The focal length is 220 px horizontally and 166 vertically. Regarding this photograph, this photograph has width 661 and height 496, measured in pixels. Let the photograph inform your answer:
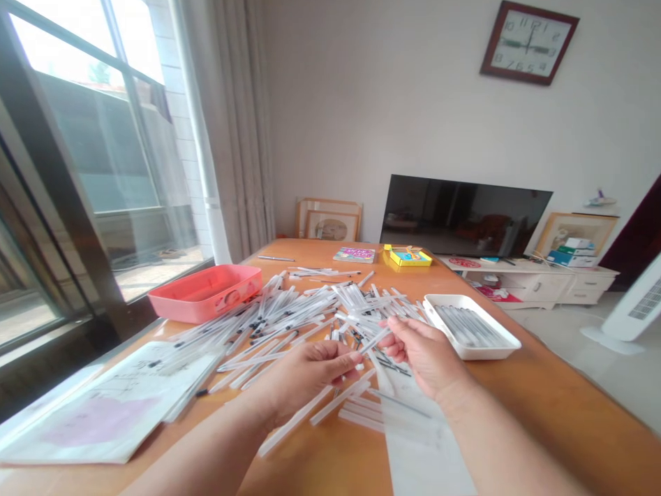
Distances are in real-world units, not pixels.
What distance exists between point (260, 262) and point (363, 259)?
15.74 inches

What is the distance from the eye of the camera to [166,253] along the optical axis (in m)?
3.243

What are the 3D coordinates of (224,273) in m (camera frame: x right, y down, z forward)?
(-0.291, 0.097, 0.695)

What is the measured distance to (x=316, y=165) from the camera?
1.738m

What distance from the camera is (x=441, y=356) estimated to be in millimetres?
236

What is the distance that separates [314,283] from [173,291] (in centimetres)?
33.0

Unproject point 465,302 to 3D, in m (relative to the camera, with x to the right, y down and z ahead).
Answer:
(0.336, 0.181, 0.496)

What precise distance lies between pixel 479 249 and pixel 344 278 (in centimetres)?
468.3

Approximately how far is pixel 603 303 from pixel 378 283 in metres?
2.928

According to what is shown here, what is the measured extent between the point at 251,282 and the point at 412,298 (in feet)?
1.397

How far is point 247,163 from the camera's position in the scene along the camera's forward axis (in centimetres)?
114.9

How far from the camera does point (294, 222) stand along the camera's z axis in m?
1.928

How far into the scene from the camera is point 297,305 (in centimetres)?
54.5

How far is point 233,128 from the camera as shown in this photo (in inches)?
41.25

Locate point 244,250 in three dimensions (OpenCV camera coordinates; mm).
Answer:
(-448, 17, 1318)

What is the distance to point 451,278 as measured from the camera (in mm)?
751

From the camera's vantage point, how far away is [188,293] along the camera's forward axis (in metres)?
0.615
